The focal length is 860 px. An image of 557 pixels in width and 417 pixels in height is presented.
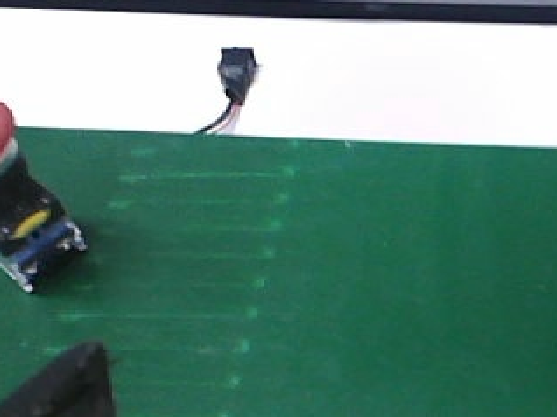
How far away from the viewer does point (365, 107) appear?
507 mm

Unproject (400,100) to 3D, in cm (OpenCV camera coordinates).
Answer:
(7.2, -6.4, 50.5)

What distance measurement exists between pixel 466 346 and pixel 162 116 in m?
0.276

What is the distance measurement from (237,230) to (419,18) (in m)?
0.254

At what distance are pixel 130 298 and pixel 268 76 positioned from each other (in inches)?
8.72

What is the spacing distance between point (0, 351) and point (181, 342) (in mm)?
70

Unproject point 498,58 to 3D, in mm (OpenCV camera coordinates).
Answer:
(134, -92, 515)

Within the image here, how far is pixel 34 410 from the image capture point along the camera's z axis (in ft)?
0.317

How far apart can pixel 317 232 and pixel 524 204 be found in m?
0.087

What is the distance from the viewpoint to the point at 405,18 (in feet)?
1.827

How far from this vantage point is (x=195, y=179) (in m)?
0.392

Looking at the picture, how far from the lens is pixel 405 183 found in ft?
1.214

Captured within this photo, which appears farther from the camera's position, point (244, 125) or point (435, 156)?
point (244, 125)

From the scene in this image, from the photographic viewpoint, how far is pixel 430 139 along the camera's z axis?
48.2 centimetres

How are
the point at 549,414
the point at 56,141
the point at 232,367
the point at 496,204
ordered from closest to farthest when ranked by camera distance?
the point at 549,414 < the point at 232,367 < the point at 496,204 < the point at 56,141

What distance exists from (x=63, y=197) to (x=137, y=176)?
3.3cm

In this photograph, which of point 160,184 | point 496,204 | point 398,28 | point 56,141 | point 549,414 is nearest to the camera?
point 549,414

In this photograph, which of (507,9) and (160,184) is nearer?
(160,184)

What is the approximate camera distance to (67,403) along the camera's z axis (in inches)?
3.94

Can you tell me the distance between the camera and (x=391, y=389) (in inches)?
12.24

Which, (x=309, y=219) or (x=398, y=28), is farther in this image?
(x=398, y=28)

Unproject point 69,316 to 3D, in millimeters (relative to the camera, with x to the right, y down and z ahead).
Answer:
(-82, 42, 357)

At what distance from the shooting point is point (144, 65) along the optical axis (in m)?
0.565
